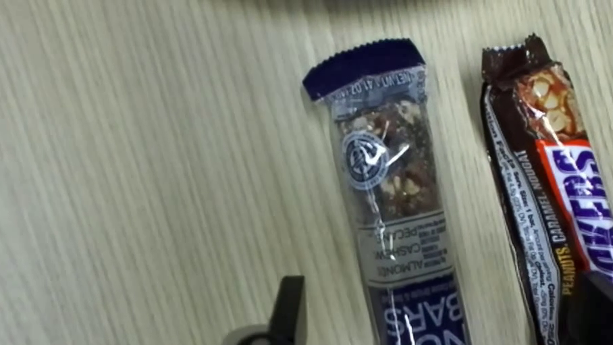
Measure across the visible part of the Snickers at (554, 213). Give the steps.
Actual size ~ 3.7 cm
Endpoints: (507, 225), (607, 200)
Size in the image = sqrt((607 - 507)**2 + (225 - 200)**2) = 103 px
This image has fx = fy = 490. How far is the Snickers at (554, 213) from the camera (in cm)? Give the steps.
Distance = focal length * actual size / size in the image = 490 * 3.7 / 103 = 17.6 cm
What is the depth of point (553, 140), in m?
0.172
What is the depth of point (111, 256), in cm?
18.5
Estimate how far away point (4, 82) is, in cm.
17.7
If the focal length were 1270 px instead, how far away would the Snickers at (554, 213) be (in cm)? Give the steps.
Distance = focal length * actual size / size in the image = 1270 * 3.7 / 103 = 45.6 cm
